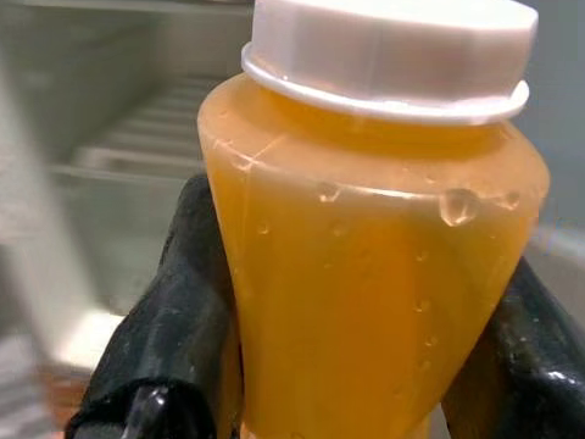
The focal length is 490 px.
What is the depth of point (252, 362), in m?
0.07
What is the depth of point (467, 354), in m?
0.06
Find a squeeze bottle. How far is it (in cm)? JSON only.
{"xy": [390, 251], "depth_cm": 5.5}
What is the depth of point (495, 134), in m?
0.06
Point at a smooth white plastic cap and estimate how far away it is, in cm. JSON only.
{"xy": [400, 48], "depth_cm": 5.4}
